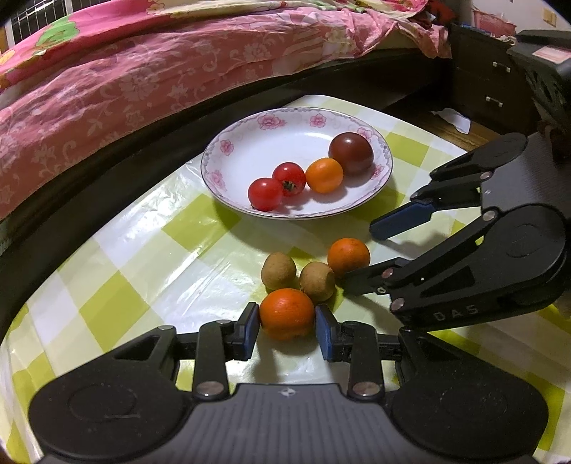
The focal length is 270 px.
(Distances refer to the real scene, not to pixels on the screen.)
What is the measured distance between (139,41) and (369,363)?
34.6 centimetres

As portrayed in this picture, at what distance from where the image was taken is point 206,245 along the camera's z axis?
8.55 inches

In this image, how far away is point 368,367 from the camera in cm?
7.1

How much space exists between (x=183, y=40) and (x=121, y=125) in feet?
0.397

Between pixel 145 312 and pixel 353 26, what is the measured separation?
22.27 inches

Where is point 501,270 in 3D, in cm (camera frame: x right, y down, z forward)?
(7.9, 0.8, 7.4)

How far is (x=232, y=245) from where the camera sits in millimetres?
216

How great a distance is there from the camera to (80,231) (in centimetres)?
21.5

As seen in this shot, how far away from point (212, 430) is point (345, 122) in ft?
0.995

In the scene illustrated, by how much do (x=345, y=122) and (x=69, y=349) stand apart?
35.7cm

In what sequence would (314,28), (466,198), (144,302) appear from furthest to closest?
(314,28) → (144,302) → (466,198)

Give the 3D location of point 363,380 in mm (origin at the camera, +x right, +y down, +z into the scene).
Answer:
(21, 37, 65)

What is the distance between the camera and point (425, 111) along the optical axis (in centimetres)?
100.9

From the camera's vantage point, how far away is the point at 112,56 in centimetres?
17.9

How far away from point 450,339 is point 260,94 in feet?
1.143

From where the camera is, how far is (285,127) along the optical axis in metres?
0.295

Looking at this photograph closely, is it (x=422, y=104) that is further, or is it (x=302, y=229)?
(x=422, y=104)

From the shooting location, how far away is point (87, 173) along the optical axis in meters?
0.207

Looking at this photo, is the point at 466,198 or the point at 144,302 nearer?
the point at 466,198

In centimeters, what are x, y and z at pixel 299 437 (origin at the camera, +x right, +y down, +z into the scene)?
(0.2, 3.9, 4.5)

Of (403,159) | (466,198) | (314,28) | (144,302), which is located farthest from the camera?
(314,28)

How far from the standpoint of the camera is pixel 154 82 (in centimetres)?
21.6

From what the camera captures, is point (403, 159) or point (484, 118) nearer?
point (403, 159)
